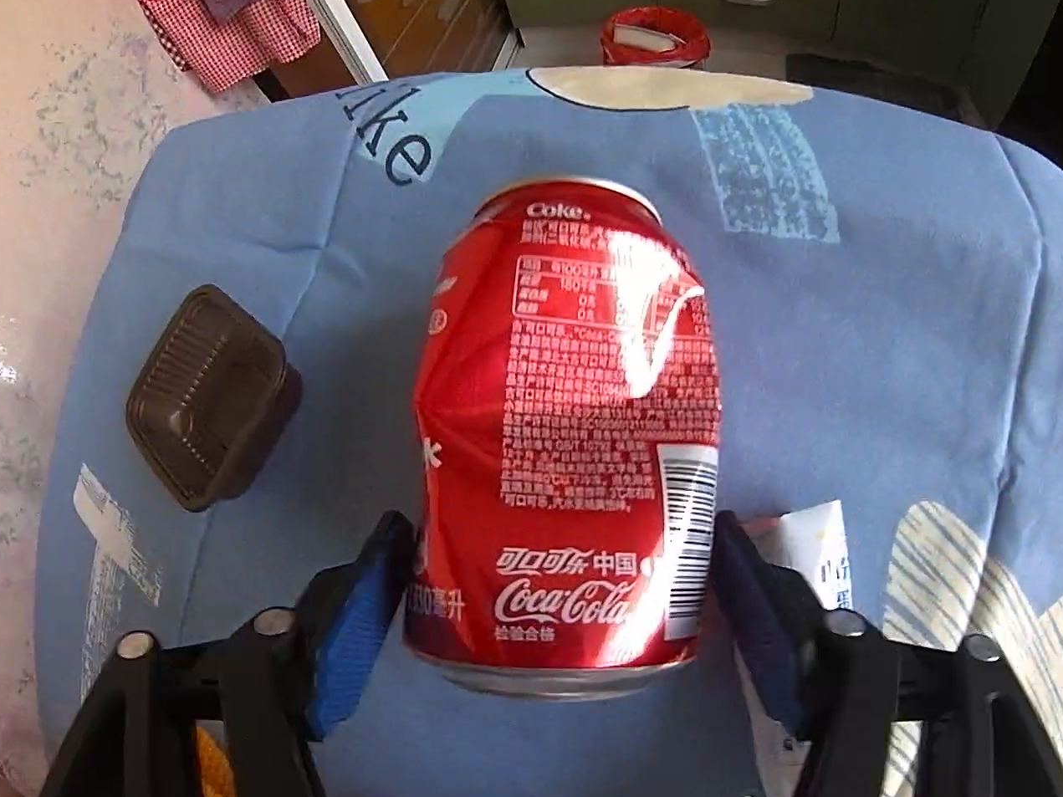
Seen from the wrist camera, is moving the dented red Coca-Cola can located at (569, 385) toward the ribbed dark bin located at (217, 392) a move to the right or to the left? Left.
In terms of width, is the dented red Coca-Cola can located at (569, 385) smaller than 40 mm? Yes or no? No.
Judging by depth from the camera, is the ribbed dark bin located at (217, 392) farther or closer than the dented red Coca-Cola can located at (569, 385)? Farther.
